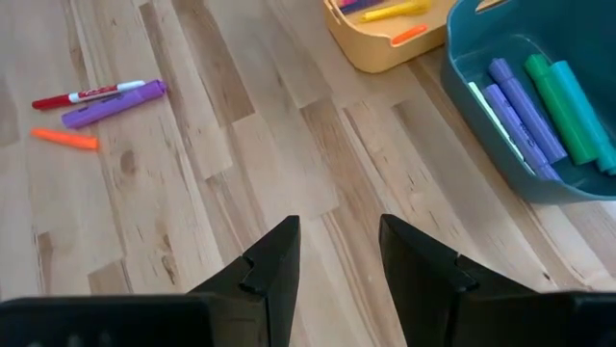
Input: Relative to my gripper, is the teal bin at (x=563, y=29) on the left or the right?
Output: right
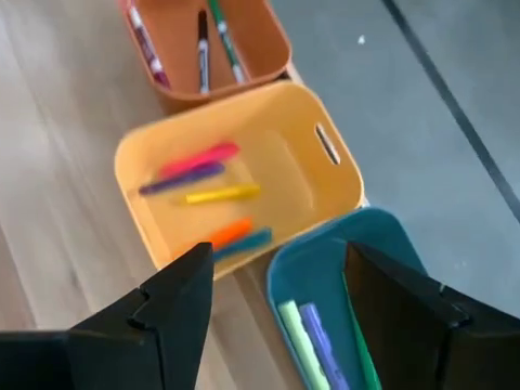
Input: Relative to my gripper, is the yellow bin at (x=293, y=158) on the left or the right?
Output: right
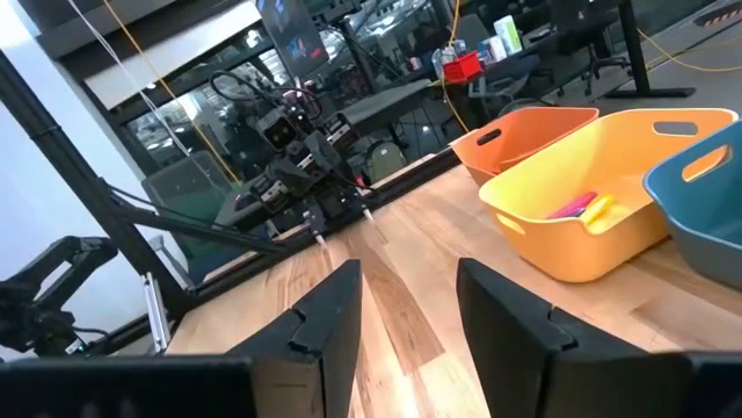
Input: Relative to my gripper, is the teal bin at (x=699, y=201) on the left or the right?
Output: right
